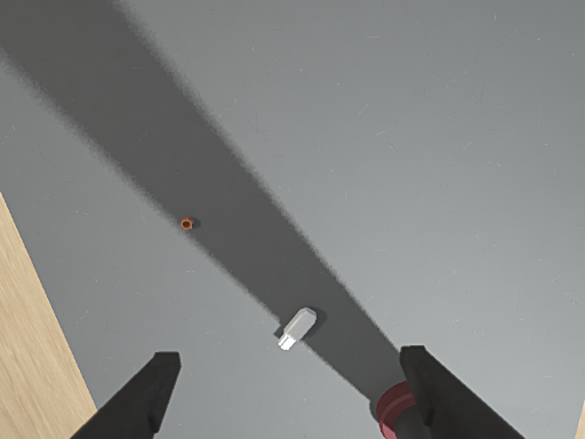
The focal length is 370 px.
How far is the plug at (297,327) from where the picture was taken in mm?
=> 369
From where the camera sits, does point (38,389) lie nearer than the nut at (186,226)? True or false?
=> false
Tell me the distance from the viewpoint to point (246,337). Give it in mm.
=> 387
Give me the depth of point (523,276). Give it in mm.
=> 364
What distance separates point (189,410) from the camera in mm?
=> 426
